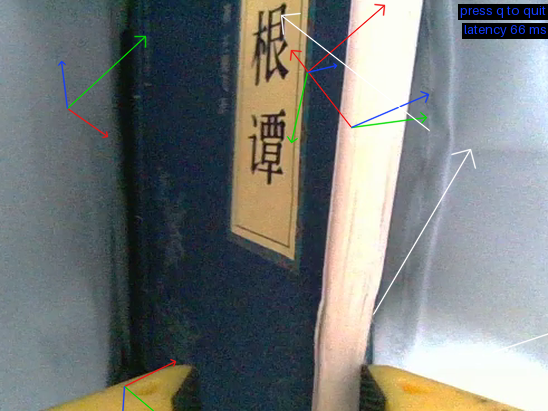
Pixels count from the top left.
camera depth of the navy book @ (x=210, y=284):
13.2 centimeters
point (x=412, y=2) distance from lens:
7.9 centimeters
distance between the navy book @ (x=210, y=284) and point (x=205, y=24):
7.5 centimeters
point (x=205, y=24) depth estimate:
12.4 centimeters
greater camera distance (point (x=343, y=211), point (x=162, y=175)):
point (x=162, y=175)
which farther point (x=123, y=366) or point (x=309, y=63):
point (x=123, y=366)
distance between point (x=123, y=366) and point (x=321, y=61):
17.0 centimeters
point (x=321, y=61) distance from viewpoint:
8.5 centimeters
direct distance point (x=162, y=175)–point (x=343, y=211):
8.8 centimeters
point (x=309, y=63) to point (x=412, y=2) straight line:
2.1 centimeters
